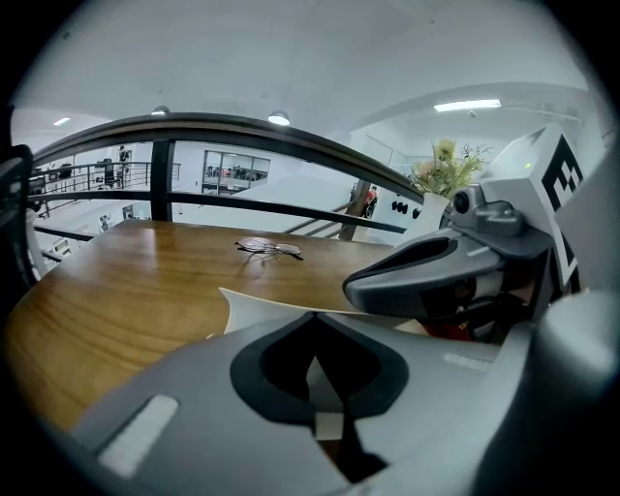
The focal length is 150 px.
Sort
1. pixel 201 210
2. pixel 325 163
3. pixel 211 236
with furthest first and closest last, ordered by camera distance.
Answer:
pixel 201 210 > pixel 325 163 > pixel 211 236

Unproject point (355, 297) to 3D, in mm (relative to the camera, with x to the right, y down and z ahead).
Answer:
(31, 38, 96)

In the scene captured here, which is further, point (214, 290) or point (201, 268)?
point (201, 268)

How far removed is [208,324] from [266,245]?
0.19 metres

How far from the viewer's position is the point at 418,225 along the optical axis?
0.28 meters

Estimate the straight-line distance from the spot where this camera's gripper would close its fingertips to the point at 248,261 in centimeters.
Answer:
16.5

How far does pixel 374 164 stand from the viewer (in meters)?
0.44

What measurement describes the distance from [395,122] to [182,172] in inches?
273.00

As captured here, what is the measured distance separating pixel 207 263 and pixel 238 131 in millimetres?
334

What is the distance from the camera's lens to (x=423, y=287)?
0.205ft

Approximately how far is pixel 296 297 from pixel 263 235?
0.20 meters

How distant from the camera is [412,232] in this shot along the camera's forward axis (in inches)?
11.67

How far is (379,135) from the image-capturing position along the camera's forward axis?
2.56m

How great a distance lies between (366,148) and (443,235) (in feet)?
12.06

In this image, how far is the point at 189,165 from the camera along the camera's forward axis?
4.13 meters

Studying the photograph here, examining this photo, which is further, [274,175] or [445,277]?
[274,175]

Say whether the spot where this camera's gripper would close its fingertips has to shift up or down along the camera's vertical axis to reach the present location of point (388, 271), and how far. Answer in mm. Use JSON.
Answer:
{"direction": "up", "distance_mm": 35}

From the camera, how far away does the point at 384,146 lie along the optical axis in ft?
9.31

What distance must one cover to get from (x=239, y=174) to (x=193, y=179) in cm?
193.0

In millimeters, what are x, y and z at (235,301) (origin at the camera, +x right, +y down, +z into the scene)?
(-82, 63, 143)

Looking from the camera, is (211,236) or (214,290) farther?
(211,236)

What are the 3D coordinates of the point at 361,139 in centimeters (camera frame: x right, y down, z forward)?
(106.5, -221.8, 258.4)

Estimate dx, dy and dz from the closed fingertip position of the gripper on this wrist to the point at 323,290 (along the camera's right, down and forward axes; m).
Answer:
(0.010, 0.015, 0.100)

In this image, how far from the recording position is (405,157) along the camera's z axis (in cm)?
300.7

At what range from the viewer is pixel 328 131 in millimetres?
3015

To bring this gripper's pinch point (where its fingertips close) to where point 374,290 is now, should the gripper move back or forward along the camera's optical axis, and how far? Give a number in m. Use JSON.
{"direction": "back", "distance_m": 0.027}

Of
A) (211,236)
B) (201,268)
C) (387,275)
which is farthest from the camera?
(211,236)
